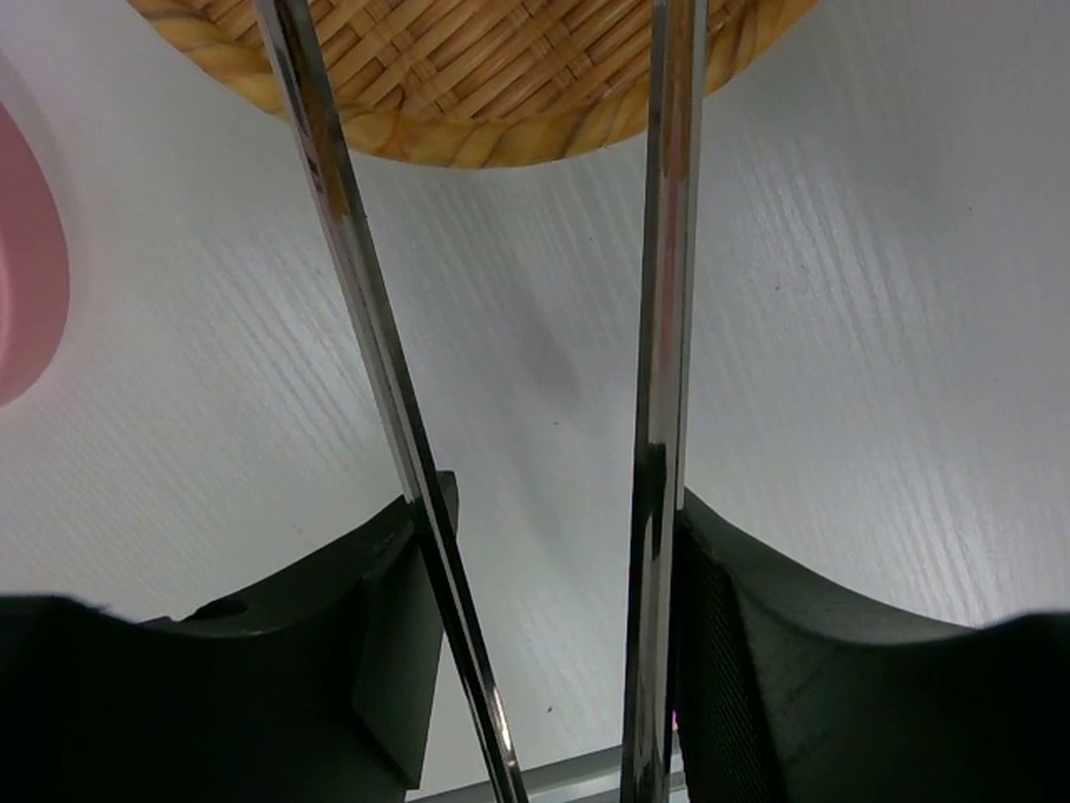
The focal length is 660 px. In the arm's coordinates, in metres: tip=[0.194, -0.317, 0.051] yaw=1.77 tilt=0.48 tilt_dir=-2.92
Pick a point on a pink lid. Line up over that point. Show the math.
Pink lid: pixel (35, 283)
Where the gripper would land: (551, 415)
Error right in the picture ≈ -0.132 m
Error up in the picture ≈ 0.041 m
Picture right, in the arm's axes = (cos(yaw), sin(yaw)) = (cos(1.77), sin(1.77)) = (-0.198, 0.980)
Picture up, in the arm's axes = (-sin(yaw), cos(yaw)) = (-0.980, -0.198)
Move = error right * picture right + error up * picture up = -0.132 * (-0.198, 0.980) + 0.041 * (-0.980, -0.198) = (-0.014, -0.137) m
New position = tip + move = (0.194, -0.317) + (-0.014, -0.137) = (0.180, -0.454) m
Length of the move = sqrt((-0.014)^2 + (-0.137)^2) = 0.138 m
Lined up to begin with (within 0.02 m)? 0.138 >= 0.02, so no
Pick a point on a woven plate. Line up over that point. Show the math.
Woven plate: pixel (443, 82)
Where the gripper would land: (551, 415)
Error right in the picture ≈ -0.023 m
Error up in the picture ≈ 0.084 m
Picture right, in the arm's axes = (cos(yaw), sin(yaw)) = (cos(1.77), sin(1.77)) = (-0.198, 0.980)
Picture up, in the arm's axes = (-sin(yaw), cos(yaw)) = (-0.980, -0.198)
Move = error right * picture right + error up * picture up = -0.023 * (-0.198, 0.980) + 0.084 * (-0.980, -0.198) = (-0.078, -0.039) m
New position = tip + move = (0.194, -0.317) + (-0.078, -0.039) = (0.116, -0.356) m
Length of the move = sqrt((-0.078)^2 + (-0.039)^2) = 0.087 m
Lined up to begin with (within 0.02 m)? 0.087 >= 0.02, so no
